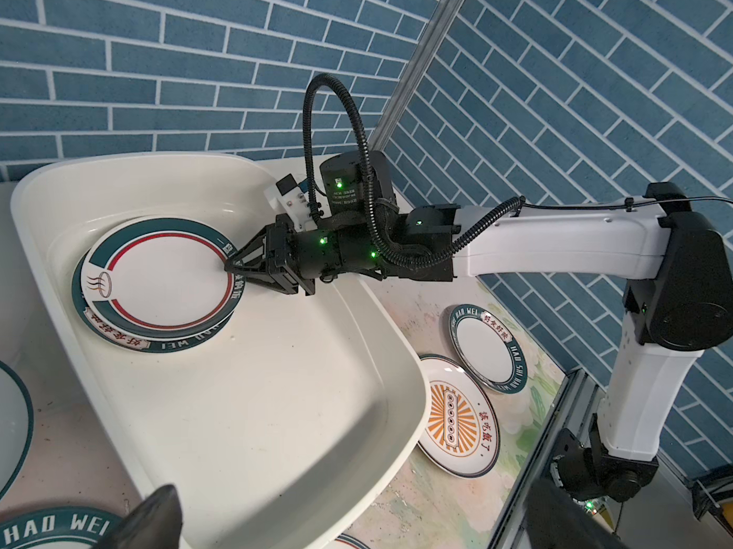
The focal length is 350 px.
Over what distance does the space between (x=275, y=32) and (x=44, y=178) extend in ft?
1.269

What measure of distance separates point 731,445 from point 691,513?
142 mm

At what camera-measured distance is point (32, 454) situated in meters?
0.296

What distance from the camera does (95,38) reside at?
424mm

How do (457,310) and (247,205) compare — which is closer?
(247,205)

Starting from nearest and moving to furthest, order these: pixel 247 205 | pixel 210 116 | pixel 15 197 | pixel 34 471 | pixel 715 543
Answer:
1. pixel 34 471
2. pixel 15 197
3. pixel 247 205
4. pixel 210 116
5. pixel 715 543

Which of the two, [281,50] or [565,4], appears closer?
[281,50]

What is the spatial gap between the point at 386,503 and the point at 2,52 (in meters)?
0.638

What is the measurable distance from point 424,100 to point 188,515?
90.2cm

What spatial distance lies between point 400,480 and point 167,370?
1.010 ft

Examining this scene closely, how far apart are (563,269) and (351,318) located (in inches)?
10.64

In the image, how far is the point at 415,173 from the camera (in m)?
0.966

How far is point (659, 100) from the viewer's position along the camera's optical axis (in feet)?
2.102

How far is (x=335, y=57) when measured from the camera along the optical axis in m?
0.698

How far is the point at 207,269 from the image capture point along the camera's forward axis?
1.534ft

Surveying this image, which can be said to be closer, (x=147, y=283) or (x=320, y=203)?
(x=320, y=203)

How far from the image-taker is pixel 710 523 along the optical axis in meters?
0.694

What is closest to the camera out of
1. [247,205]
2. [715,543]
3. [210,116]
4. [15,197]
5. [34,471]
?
[34,471]

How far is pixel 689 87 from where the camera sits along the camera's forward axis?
0.615 meters

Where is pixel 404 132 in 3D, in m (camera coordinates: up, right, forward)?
(0.346, 0.098, 0.958)

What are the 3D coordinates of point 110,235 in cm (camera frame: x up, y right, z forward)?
(4.5, -31.8, 42.9)

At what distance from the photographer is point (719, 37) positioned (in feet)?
1.912

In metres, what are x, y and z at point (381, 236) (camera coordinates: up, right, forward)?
(0.035, 0.015, 0.375)
